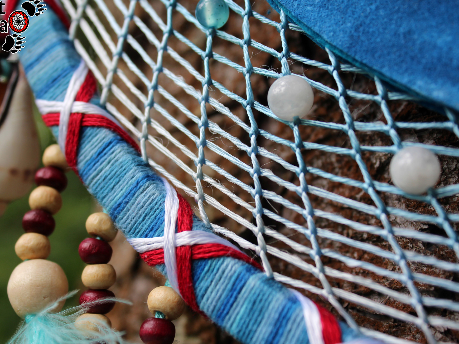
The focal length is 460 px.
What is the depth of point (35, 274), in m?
0.085
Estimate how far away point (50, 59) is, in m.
0.090
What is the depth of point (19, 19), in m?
0.097
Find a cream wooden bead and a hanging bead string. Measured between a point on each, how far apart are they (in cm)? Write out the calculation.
Cream wooden bead: at (37, 287), depth: about 8.4 cm
Hanging bead string: at (36, 243), depth: about 9.3 cm
Gap across the image: about 0.7 cm
Depth gap = 9.3 - 8.4 = 0.9 cm
Distance = sqrt(gap across the image^2 + depth gap^2) = sqrt(0.7^2 + 0.9^2) = 1.1 cm
